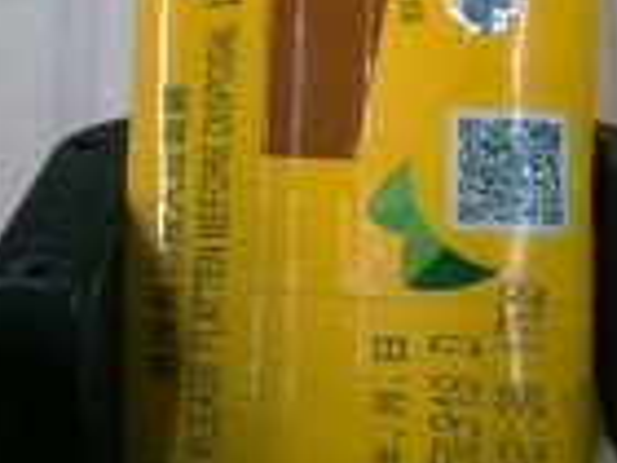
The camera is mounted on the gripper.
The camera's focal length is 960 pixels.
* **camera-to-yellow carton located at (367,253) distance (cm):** 6.8
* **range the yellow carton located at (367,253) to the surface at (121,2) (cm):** 14.3
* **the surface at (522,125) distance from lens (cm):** 6.8
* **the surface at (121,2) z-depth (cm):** 19.6
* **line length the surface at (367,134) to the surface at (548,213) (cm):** 1.4
